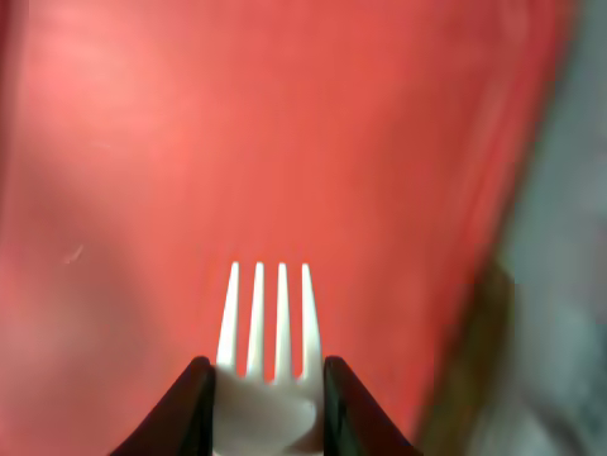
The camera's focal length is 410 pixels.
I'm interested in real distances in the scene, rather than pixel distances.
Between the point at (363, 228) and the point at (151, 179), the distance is 128 millimetres.
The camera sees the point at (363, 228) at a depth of 235 millimetres.
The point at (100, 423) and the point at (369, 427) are 269 millimetres apart.
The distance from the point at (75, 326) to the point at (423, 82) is 256 millimetres.
